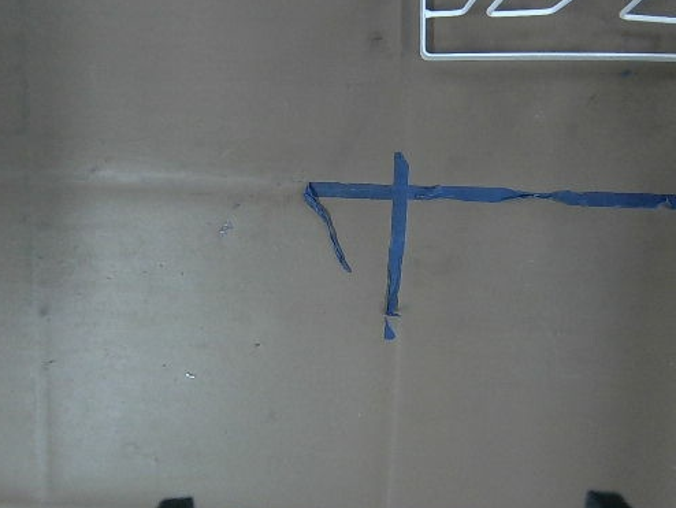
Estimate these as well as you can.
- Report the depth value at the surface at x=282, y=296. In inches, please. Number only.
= 17.3
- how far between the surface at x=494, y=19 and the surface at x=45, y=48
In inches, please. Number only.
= 11.6
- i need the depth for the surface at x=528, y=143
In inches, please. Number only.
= 16.8
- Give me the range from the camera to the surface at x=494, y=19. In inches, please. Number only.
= 16.4
